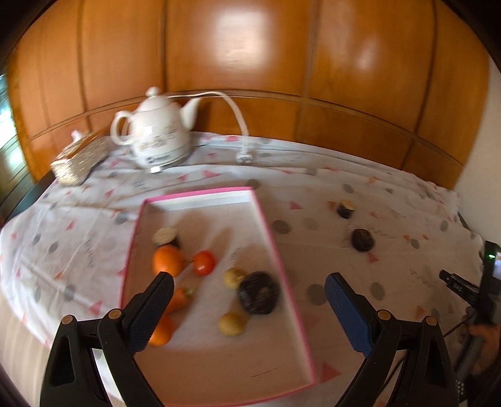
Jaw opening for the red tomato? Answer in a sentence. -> Edge to edge, the red tomato spans 2.8 centimetres.
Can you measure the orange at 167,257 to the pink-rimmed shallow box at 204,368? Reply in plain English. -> Straight-line distance, the orange at 167,257 to the pink-rimmed shallow box at 204,368: 13.1 centimetres.
